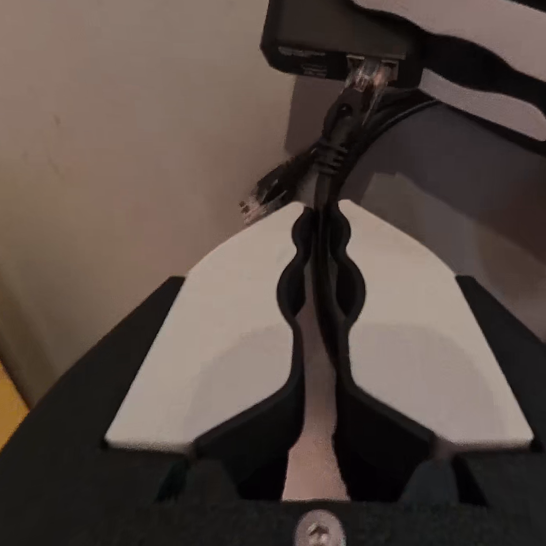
the spot at pixel (x=308, y=82) or the spot at pixel (x=39, y=338) nearer to camera
spot at pixel (x=308, y=82)
depth of the spot at pixel (x=170, y=47)
Report lengths in centimeters.
19.9
the depth at the spot at pixel (x=333, y=339) (centimeters)?
17.0
What is the distance between the spot at pixel (x=170, y=47) and the spot at pixel (x=39, y=338), measured point to point (centimeters)?
15.4
Need depth of the spot at pixel (x=436, y=173) from the camera. Report lengths in centimeters.
18.4
Say which is nearer to the lens: the spot at pixel (x=510, y=96) or the spot at pixel (x=67, y=244).
spot at pixel (x=510, y=96)
